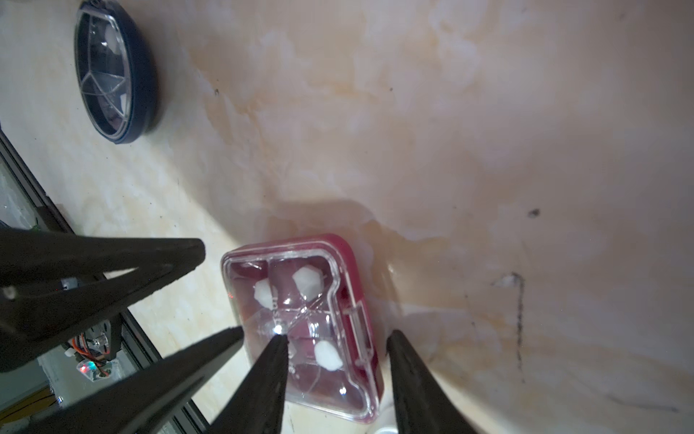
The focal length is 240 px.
[INFO] TCP correction for the lid @ x=292, y=284 (centimeters; count right and down as positive): (-2.1, -1.6)
[INFO] fingertip plane to the lid @ x=292, y=284 (centimeters): 1.7
